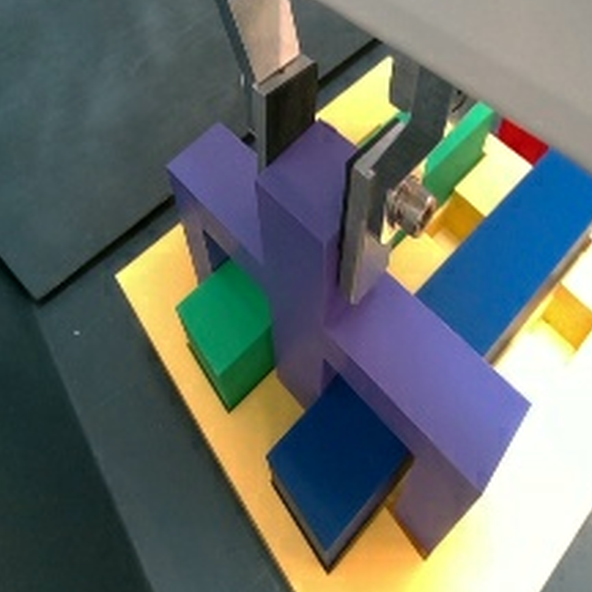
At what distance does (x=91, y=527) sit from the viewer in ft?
0.715

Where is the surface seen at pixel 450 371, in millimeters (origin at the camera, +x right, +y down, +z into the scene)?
(51, 19, 142)

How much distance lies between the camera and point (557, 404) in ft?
0.660

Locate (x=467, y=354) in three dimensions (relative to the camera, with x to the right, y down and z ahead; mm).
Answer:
(58, 15, 144)

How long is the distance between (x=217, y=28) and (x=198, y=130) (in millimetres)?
63

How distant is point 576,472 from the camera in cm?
18.6

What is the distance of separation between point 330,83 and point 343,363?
0.304m

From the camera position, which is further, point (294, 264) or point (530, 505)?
point (530, 505)

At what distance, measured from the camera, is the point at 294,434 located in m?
0.170

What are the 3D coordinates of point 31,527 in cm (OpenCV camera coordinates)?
(-11.7, 7.7, 18.4)

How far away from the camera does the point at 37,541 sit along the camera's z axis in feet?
0.598

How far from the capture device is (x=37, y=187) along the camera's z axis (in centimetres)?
30.3

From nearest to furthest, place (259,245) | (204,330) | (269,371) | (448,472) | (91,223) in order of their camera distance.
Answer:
(448,472), (259,245), (204,330), (269,371), (91,223)

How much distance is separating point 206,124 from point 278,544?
0.851 ft

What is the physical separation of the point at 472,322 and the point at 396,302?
5.7 cm

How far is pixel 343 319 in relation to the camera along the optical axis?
153 mm

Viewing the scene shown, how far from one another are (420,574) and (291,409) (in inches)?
3.09

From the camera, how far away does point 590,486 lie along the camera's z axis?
0.601 ft

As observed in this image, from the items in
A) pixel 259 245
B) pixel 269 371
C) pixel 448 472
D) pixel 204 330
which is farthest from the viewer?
pixel 269 371

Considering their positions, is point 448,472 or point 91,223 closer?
point 448,472

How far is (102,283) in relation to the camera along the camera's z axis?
320 millimetres

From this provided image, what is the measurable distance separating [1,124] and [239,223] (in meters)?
0.223
